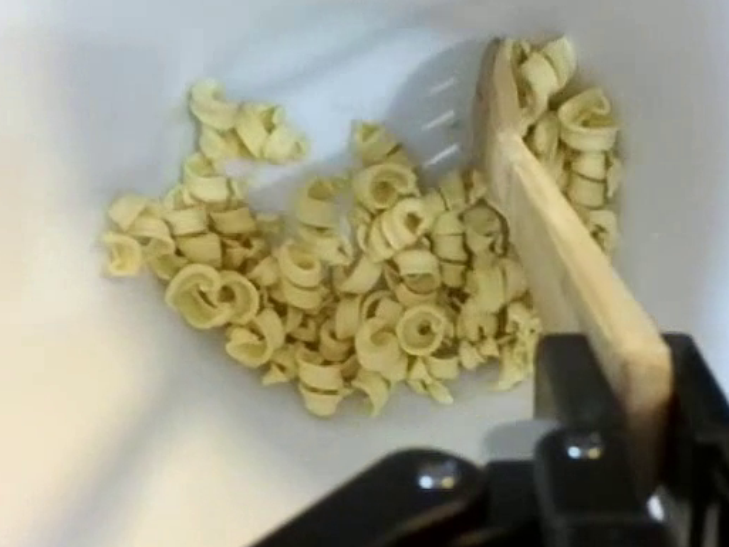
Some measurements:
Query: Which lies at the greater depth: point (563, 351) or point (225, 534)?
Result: point (225, 534)
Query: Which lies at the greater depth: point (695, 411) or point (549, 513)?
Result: point (695, 411)
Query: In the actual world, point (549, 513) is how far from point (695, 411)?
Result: around 0.040 metres
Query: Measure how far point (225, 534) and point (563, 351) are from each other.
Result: around 0.190 metres
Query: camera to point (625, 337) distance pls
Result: around 0.156 metres
